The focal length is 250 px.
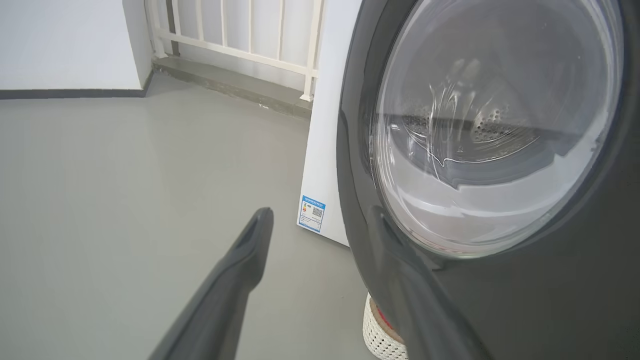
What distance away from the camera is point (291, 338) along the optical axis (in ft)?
1.588

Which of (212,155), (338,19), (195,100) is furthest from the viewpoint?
(195,100)

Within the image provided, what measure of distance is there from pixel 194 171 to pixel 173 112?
544mm

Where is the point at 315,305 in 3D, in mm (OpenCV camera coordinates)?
(-9, 301, 548)

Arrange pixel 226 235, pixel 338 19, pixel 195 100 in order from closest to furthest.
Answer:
1. pixel 338 19
2. pixel 226 235
3. pixel 195 100

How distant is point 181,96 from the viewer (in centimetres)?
136.0

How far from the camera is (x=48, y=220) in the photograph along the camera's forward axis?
0.602m

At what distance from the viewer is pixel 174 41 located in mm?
1452

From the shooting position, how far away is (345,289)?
0.589 metres

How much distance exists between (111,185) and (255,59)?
89.8 cm

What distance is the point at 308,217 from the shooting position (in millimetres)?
683

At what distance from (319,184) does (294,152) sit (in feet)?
1.533

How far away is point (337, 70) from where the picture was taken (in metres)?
0.463

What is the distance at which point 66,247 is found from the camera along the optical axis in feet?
1.819

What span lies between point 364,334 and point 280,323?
0.172 metres

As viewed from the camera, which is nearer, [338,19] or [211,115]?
[338,19]

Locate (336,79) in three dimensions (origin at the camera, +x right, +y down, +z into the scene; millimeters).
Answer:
(33, -181, 471)

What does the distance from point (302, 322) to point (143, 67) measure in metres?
1.516

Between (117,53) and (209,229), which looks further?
(117,53)

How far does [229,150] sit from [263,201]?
0.334 metres

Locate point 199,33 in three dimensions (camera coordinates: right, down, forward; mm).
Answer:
(-682, -791, 1349)

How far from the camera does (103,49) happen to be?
1.139 m

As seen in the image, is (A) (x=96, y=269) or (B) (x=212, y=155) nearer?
(A) (x=96, y=269)
